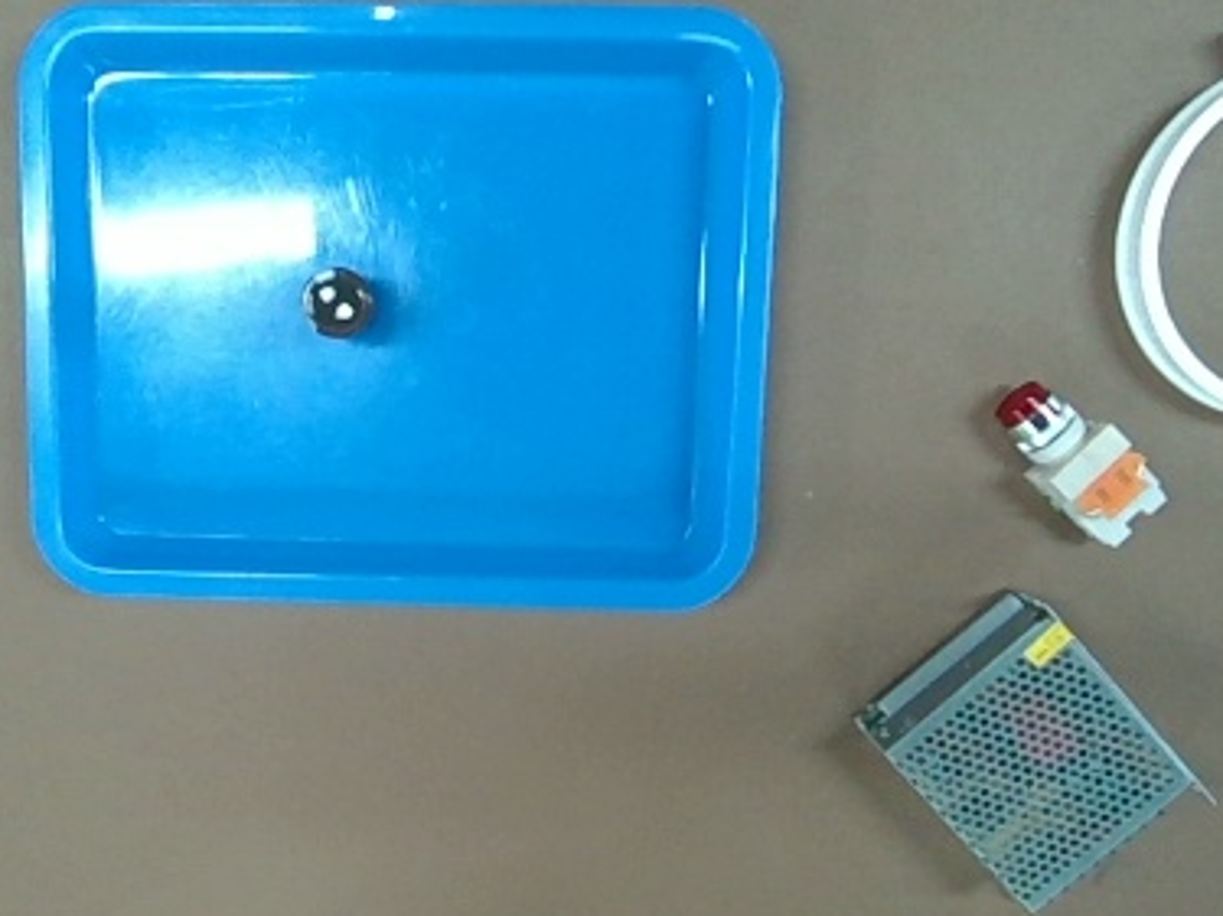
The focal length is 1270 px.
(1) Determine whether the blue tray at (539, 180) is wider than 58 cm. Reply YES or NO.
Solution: NO.
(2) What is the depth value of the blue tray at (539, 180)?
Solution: I'd say 58.3 cm.
